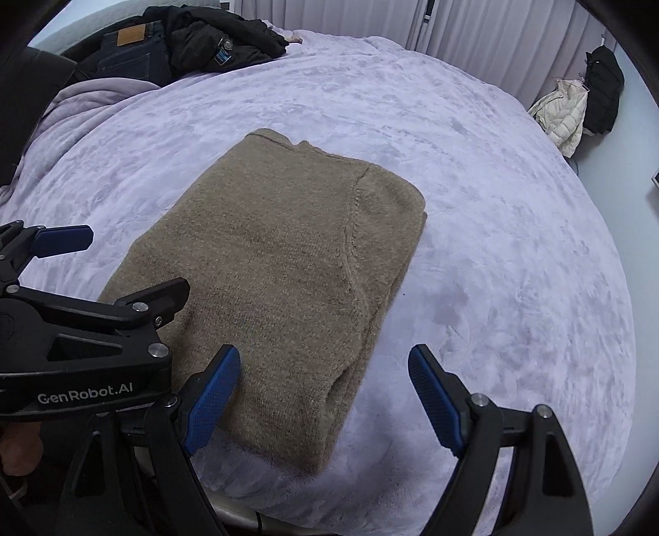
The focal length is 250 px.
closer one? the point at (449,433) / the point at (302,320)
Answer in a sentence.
Between the point at (449,433) and the point at (302,320), the one that comes first in depth is the point at (449,433).

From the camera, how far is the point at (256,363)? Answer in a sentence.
The point at (256,363) is at a depth of 124 millimetres.

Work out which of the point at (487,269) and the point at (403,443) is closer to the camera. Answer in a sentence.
From the camera's viewpoint, the closer of the point at (487,269) and the point at (403,443) is the point at (403,443).

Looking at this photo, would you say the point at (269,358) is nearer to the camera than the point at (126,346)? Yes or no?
No

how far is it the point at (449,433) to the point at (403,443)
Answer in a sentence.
The direct distance between the point at (449,433) and the point at (403,443) works out to 97 millimetres.

